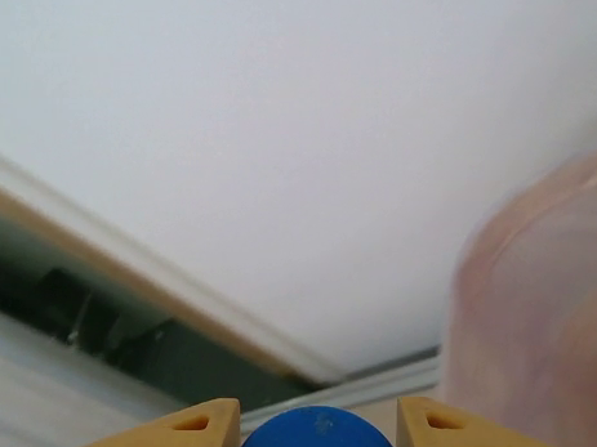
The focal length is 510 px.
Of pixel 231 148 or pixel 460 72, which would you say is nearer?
pixel 460 72

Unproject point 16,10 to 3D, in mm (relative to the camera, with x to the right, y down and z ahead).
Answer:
(-269, -203, 498)

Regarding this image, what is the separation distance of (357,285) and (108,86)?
39.9cm

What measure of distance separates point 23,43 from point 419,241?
1.575 feet

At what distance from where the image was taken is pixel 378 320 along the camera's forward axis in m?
0.762

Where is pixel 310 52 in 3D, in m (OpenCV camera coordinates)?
(0.011, -0.155, 0.463)

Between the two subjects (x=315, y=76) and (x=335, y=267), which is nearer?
(x=315, y=76)

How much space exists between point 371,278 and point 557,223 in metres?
0.392

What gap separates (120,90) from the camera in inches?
21.36

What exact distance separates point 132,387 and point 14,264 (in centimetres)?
320.4

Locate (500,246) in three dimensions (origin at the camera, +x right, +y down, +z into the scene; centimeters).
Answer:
(13.0, 1.5, 32.1)

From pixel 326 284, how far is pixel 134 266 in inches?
11.52

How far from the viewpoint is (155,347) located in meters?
3.680

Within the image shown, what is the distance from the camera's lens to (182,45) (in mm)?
488

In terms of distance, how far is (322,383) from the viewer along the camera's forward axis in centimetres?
93.1

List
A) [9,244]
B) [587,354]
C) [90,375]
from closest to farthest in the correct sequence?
[587,354]
[90,375]
[9,244]

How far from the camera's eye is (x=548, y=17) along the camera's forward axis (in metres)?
0.396

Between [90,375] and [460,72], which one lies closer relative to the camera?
[460,72]

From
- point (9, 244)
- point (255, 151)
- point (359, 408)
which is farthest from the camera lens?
point (9, 244)

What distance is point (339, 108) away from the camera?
0.500m

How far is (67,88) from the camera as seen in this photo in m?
0.555

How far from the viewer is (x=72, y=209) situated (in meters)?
0.714

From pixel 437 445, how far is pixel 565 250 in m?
0.291
